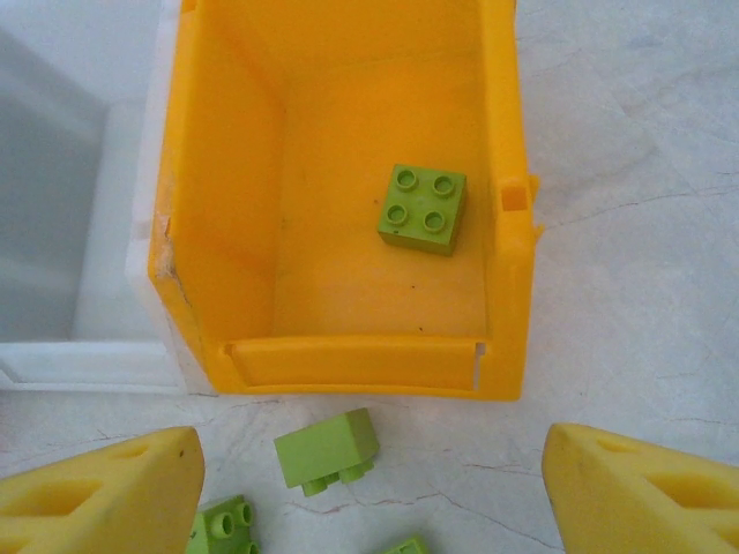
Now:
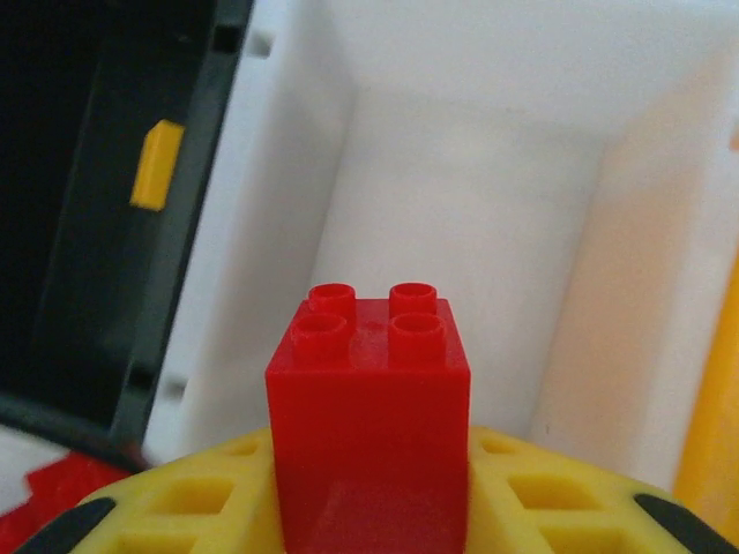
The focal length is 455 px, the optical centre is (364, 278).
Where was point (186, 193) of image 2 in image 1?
out of view
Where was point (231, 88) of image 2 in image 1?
out of view
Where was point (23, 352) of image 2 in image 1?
out of view
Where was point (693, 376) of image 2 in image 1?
[155, 128]
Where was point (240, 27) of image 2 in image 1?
out of view
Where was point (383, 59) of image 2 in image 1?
[81, 69]
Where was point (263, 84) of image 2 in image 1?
out of view
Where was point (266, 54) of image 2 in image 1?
out of view
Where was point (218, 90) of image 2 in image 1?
out of view
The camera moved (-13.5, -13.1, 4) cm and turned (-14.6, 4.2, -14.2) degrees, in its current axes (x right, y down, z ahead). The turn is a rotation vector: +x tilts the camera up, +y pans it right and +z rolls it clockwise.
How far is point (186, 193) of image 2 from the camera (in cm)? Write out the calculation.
Same point in image 1: out of view, so can't triangulate
Depth ≈ 11.5 cm
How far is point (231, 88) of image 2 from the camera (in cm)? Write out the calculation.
Same point in image 1: out of view, so can't triangulate
Depth ≈ 11.4 cm
